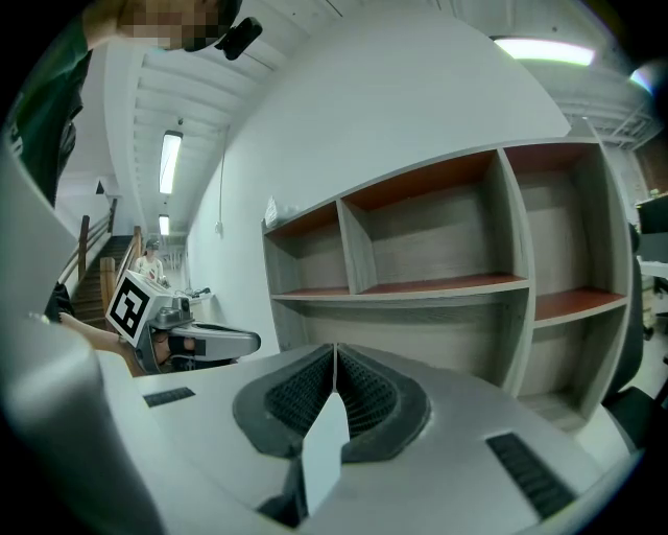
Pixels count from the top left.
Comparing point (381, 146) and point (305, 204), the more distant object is point (305, 204).
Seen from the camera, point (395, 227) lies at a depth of 38.6 cm.
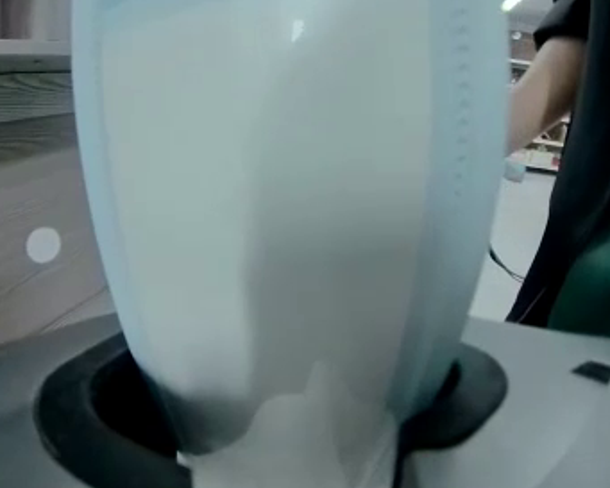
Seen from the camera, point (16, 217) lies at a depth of 22.0 cm.
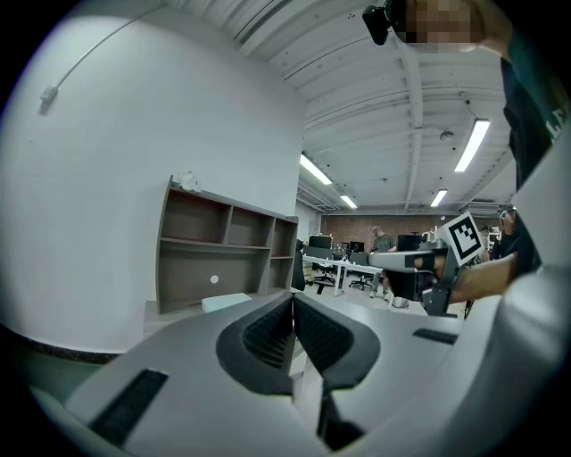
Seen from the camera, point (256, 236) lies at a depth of 95.4 cm.
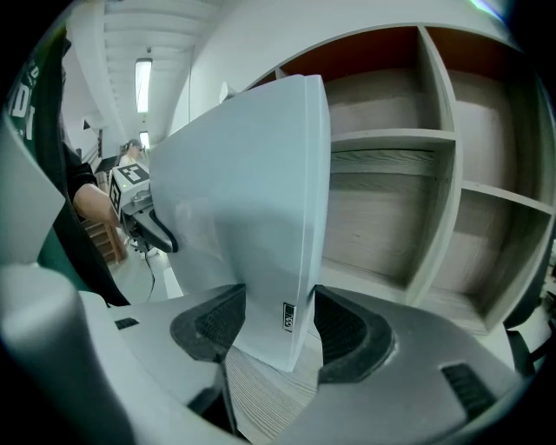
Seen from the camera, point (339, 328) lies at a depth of 6.9 cm.
